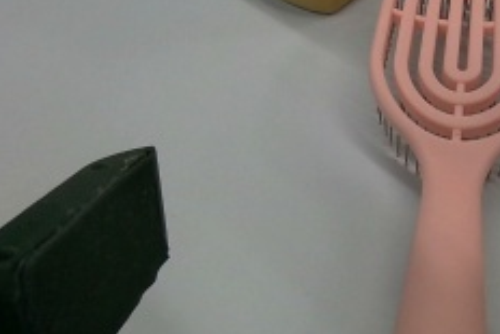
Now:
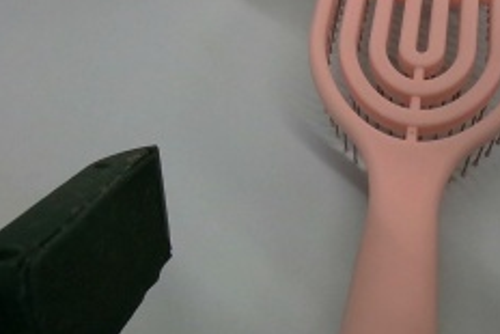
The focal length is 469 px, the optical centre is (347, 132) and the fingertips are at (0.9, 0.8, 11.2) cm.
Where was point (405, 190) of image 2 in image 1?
[452, 179]
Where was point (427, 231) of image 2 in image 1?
[473, 218]
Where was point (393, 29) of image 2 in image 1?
[437, 53]
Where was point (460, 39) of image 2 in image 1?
[494, 60]
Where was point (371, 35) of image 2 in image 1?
[420, 58]
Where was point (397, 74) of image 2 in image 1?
[442, 87]
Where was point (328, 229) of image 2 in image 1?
[385, 221]
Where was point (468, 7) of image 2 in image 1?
out of view
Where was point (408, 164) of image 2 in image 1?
[454, 159]
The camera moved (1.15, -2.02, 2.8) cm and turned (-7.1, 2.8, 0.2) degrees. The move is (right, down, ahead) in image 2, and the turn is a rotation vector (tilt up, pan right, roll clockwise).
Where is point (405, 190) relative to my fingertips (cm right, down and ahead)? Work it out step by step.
Same point in image 1: (452, 179)
Lens distortion: small
Without the rotation = (452, 179) rotated by (7.1, -2.8, -0.2) degrees = (428, 120)
Disparity in y = 120 - 190 = -70 px
Pixels from centre = 120 - 132 = -12 px
Depth = (focal length · move down - pixels from centre · move ahead) / disparity = (469 · (-2.02) - (-12) · 2.8) / (-70) = (-947.38 - (-33.6)) / (-70) = -913.78 / (-70) = 13.1 cm
Right of the camera = (x - centre x) · depth / focal length = (405 - 347) · 13.1 / 469 = 1.6 cm
Down from the camera = (y - centre y) · depth / focal length = (190 - 132) · 13.1 / 469 = 1.6 cm
Offset = (right, down, depth) - fingertips = (1.6, 1.6, 13.1) - (0.9, 0.8, 11.2) = (0.7, 0.8, 1.9) cm
Would closing now pinch that exact spot? maybe
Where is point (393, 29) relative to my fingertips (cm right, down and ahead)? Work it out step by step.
Same point in image 1: (437, 53)
Lens distortion: small
Without the rotation = (437, 53) rotated by (7.1, -2.8, -0.2) degrees = (415, -8)
Disparity in y = -8 - 29 = -37 px
Pixels from centre = -8 - 132 = -140 px
Depth = (focal length · move down - pixels from centre · move ahead) / disparity = (469 · (-2.02) - (-140) · 2.8) / (-37) = (-947.38 - (-392)) / (-37) = -555.38 / (-37) = 15.0 cm
Right of the camera = (x - centre x) · depth / focal length = (393 - 347) · 15.0 / 469 = 1.5 cm
Down from the camera = (y - centre y) · depth / focal length = (29 - 132) · 15.0 / 469 = -3.3 cm
Offset = (right, down, depth) - fingertips = (1.5, -3.3, 15.0) - (0.9, 0.8, 11.2) = (0.6, -4.1, 3.8) cm
Would closing now pinch that exact spot? no
